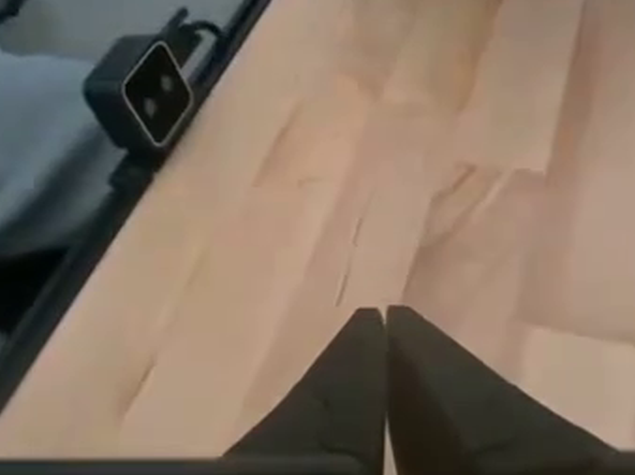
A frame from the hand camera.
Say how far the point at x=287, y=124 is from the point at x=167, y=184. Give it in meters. 0.072 m.
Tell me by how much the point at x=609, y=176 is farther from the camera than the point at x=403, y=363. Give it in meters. 0.189 m.
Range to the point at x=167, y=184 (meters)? 0.327 m.
